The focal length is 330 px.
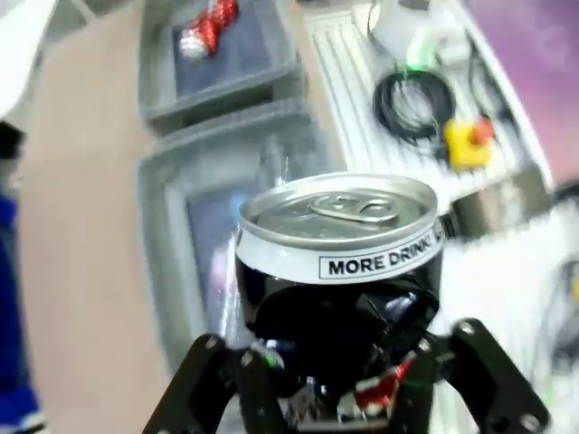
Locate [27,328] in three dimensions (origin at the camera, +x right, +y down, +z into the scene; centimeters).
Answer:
(-47.5, 19.3, 43.2)

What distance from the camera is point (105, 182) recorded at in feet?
1.53

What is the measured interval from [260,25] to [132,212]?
365 mm

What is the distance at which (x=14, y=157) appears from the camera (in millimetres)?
500

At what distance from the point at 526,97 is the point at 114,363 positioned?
874mm

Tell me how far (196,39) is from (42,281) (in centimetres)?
48.4

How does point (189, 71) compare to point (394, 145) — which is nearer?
point (189, 71)

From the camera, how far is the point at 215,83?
46.7 centimetres

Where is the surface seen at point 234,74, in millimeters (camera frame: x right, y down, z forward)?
(-85, -228, 466)

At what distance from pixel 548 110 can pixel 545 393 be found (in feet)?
1.83

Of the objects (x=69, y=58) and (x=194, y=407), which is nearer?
(x=194, y=407)

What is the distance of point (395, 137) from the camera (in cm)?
57.2

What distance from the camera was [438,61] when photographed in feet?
1.83

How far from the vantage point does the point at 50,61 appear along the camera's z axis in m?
0.55

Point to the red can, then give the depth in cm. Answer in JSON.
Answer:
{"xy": [206, 25], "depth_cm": 45.6}

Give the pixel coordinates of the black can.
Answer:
[340,263]

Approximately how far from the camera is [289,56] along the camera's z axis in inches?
14.75

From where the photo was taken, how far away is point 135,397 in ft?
1.29

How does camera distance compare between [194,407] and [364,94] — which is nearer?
[194,407]
